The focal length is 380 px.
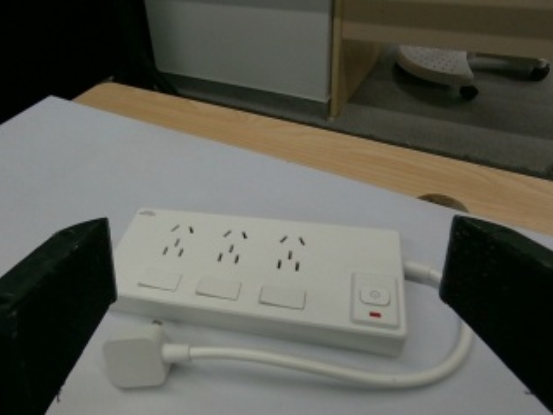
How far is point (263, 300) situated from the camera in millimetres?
245

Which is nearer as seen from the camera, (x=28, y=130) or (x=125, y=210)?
(x=125, y=210)

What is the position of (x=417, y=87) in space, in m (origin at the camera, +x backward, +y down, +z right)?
(-1.719, -0.534, 0.620)

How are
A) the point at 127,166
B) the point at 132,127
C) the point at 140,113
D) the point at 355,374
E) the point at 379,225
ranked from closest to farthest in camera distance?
the point at 355,374
the point at 379,225
the point at 127,166
the point at 132,127
the point at 140,113

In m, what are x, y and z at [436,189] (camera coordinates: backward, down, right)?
(-0.378, -0.018, 0.154)

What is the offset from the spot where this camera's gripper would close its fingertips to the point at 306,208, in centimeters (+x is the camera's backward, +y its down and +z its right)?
(-22.7, -0.6, 2.7)

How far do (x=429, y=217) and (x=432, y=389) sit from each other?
0.471ft

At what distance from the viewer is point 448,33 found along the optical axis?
1.22 metres

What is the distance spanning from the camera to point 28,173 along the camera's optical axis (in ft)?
1.33

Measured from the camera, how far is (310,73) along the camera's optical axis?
4.885ft

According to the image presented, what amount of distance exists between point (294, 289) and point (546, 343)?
184 mm

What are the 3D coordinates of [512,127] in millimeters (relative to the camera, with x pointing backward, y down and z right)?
(-1463, -299, 870)

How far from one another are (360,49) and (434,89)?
1.249 feet

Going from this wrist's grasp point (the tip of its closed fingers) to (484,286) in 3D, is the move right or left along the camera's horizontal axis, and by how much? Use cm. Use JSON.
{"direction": "right", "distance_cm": 4.7}

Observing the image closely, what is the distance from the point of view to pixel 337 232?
0.28m

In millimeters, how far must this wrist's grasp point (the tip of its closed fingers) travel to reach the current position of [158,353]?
150

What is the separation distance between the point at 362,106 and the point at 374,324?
4.996 ft

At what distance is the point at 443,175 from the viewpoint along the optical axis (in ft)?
1.29

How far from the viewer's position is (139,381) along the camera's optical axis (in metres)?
0.23

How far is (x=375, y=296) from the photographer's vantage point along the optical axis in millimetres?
241

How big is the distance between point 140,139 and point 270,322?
0.978 feet

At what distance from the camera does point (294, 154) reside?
1.415 ft

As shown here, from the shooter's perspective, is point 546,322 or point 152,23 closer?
point 546,322

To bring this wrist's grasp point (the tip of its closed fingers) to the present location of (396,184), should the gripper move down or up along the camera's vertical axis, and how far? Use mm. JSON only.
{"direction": "up", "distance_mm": 30}

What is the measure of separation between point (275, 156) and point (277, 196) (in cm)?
9.2

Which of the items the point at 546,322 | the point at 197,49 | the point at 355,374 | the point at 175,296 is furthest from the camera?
the point at 197,49

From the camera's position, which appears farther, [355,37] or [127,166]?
[355,37]
